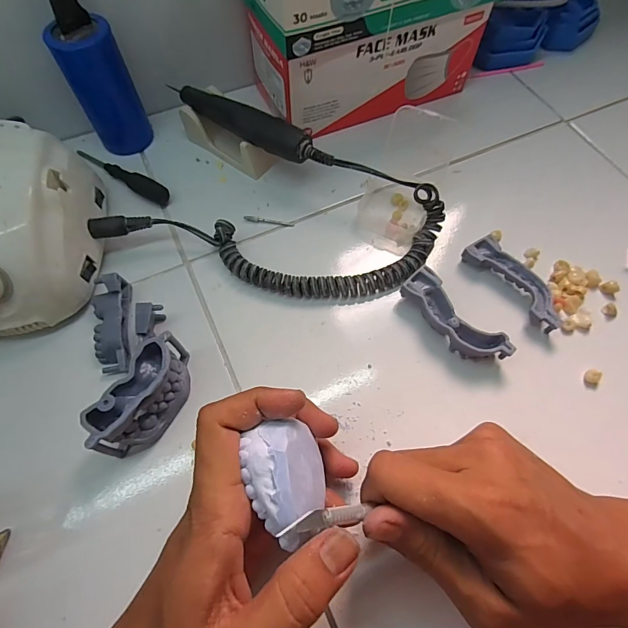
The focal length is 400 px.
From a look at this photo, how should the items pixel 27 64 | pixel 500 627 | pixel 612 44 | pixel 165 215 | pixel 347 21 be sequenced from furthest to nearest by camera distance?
1. pixel 612 44
2. pixel 27 64
3. pixel 165 215
4. pixel 347 21
5. pixel 500 627

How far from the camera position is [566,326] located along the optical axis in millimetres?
302

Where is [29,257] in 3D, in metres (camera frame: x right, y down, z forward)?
(-0.190, -0.038, 0.266)

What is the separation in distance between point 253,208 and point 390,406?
0.208 m

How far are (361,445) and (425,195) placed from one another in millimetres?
203

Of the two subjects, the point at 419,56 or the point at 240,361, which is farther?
the point at 419,56

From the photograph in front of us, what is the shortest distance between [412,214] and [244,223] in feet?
0.485

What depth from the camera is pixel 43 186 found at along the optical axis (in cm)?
27.7

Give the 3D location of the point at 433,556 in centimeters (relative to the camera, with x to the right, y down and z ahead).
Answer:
(5.6, 11.4, 18.6)

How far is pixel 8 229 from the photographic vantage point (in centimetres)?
25.8

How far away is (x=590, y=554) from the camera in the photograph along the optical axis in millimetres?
180

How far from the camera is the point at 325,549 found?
0.175 metres

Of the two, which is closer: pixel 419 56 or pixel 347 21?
pixel 347 21

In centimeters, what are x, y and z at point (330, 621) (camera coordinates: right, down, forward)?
(1.0, 17.5, 22.7)

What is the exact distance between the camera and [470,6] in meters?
0.337

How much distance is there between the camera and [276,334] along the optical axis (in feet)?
1.003

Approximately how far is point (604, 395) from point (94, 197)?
419 millimetres

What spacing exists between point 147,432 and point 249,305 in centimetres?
11.7

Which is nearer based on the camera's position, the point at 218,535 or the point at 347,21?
the point at 218,535

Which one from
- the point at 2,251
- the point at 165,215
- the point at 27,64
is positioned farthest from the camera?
the point at 27,64

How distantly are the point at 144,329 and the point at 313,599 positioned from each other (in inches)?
7.85

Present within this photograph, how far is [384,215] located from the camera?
0.350 metres

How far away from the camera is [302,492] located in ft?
0.631
